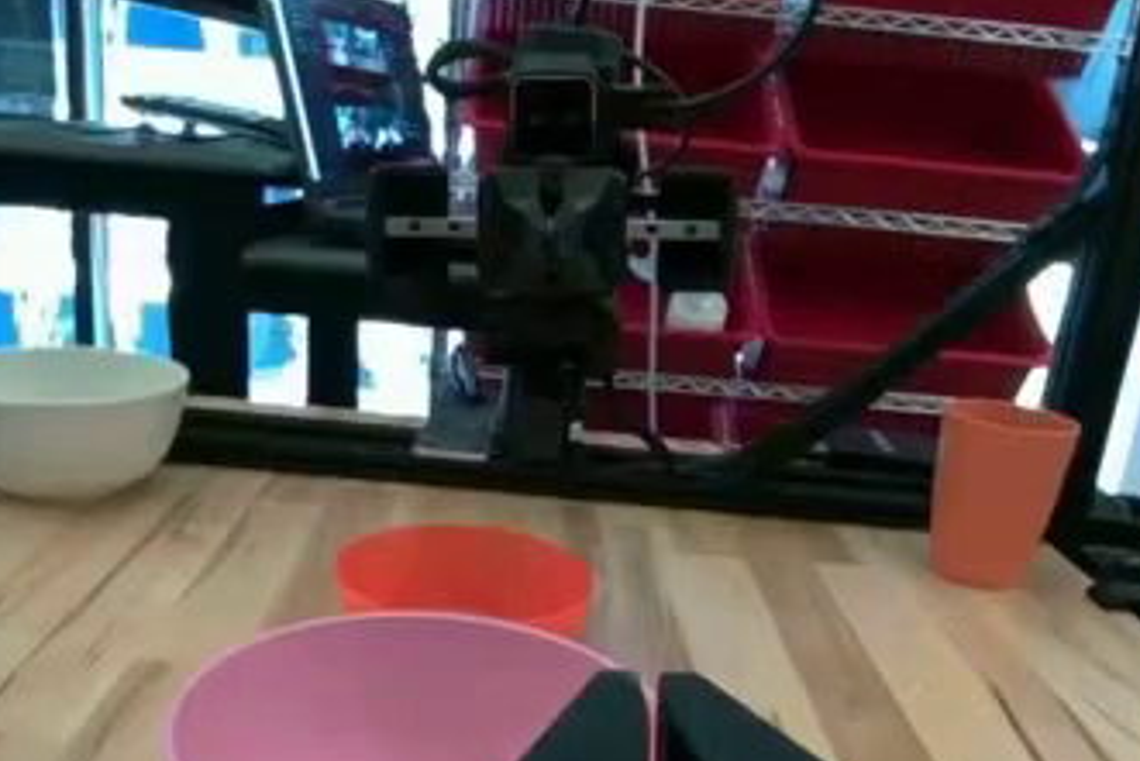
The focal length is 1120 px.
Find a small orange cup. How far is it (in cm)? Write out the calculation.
Position in the image: (1007, 445)
Endpoints: (935, 482), (1053, 508)
Apparent span = sqrt((1053 - 935)^2 + (508 - 482)^2) = 121 px
True span ≈ 7.0 cm
Distance from the camera = focal length * true span / apparent span = 1120 * 7.0 / 121 = 64.8 cm
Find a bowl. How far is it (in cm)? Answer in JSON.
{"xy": [60, 414], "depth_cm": 65.2}
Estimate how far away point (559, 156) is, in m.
0.624
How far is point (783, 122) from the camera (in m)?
2.158
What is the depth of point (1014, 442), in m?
0.662
